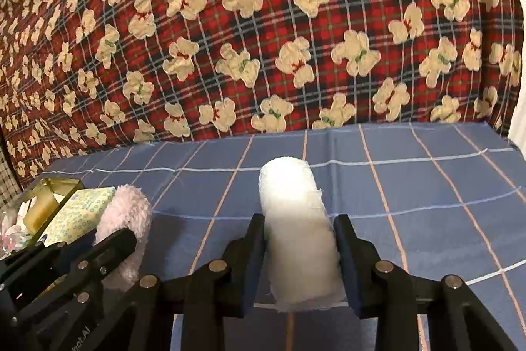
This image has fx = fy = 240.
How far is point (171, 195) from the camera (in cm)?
27.3
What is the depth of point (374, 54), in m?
0.33
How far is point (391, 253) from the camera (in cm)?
17.6
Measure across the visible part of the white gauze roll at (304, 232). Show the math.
True span ≈ 3.1 cm
Edge pixels: (266, 238), (331, 228)
Span in the image = √((331 - 266)² + (238 - 228)²) = 66 px
